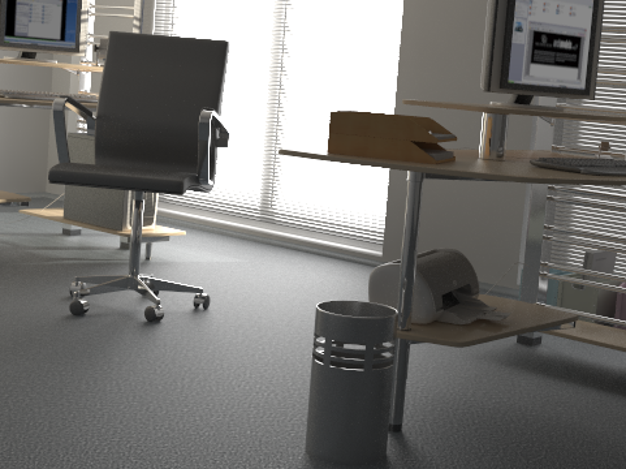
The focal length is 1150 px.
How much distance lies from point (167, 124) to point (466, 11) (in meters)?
1.68

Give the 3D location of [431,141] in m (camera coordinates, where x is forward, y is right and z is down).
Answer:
(3.06, 0.32, -0.25)

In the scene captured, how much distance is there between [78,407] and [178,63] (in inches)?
72.2

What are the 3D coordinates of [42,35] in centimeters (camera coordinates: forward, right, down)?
(554, -128, -94)

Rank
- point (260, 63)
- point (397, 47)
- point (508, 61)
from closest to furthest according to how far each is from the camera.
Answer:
point (508, 61) → point (397, 47) → point (260, 63)

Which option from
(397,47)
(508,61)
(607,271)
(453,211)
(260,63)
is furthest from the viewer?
(260,63)

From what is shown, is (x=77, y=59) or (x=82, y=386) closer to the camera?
(x=82, y=386)

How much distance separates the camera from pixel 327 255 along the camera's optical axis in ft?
19.8

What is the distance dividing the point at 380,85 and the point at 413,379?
2634 mm

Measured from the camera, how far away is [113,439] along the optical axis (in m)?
2.93

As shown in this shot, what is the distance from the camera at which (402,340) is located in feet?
10.2

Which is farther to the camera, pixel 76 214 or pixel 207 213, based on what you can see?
pixel 207 213

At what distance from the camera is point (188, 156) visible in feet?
15.0

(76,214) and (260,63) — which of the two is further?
(260,63)

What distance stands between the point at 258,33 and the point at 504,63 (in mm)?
3004

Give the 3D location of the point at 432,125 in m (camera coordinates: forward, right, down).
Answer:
(3.28, 0.34, -0.31)

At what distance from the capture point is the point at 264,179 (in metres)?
6.44

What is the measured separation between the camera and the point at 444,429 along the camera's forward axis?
3199 millimetres

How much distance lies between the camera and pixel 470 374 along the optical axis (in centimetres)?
382

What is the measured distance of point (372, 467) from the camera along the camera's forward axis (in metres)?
2.85

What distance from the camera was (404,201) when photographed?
573 centimetres

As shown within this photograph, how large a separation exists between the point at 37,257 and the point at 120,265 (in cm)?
39

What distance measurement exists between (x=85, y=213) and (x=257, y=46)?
146cm
